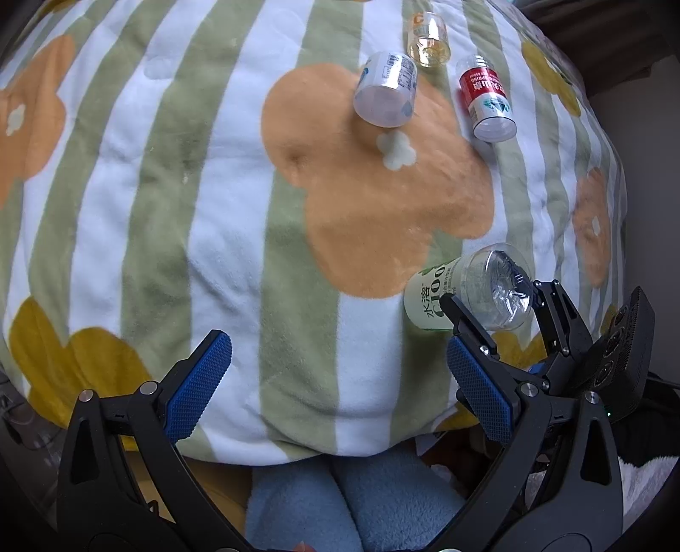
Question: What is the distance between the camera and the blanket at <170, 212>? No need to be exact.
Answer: around 163 mm

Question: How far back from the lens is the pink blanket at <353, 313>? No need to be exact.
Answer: not in frame

